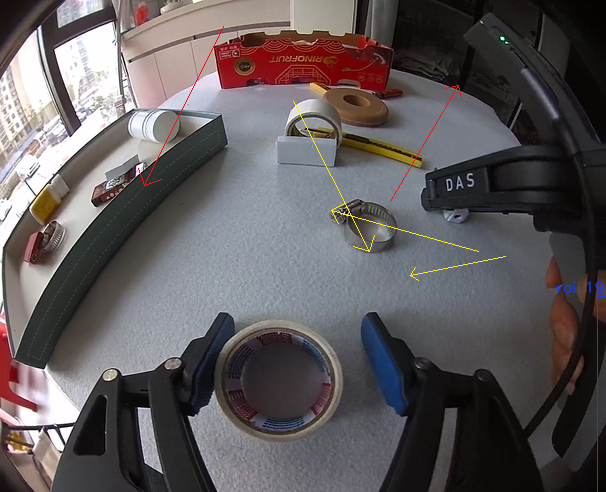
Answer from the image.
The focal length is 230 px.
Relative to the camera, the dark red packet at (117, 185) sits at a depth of 164 mm.
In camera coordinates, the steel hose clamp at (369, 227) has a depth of 155 mm.
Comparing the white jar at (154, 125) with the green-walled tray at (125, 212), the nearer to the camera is the green-walled tray.
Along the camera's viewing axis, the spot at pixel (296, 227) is 156 mm out.
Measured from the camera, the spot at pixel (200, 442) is 86 mm away.
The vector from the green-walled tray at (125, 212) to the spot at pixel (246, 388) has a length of 150 mm.
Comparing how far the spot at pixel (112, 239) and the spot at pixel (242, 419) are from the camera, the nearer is the spot at pixel (242, 419).
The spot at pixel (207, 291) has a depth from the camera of 132 mm.
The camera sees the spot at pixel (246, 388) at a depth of 105 mm.
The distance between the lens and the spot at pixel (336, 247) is 147 mm.
